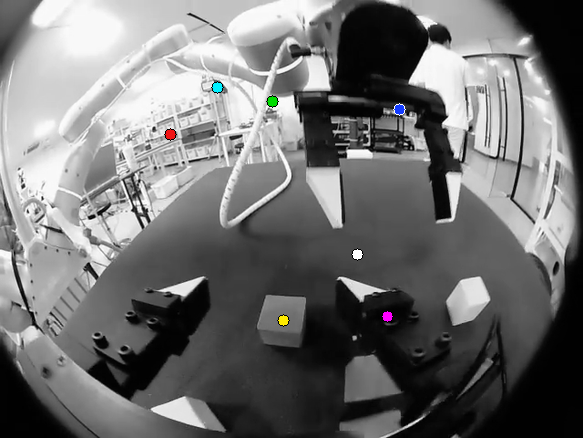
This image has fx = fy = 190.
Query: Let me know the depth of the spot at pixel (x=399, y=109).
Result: roughly 11.6 cm
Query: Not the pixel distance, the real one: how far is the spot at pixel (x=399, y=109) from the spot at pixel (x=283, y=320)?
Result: roughly 17.9 cm
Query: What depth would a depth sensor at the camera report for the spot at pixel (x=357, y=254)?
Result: roughly 19.2 cm
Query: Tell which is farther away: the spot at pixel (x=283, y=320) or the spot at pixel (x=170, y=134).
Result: the spot at pixel (x=170, y=134)
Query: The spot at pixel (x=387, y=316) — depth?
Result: roughly 5.7 cm
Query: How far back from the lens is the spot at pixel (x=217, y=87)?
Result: roughly 342.1 cm
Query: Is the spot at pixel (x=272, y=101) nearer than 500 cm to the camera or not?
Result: yes
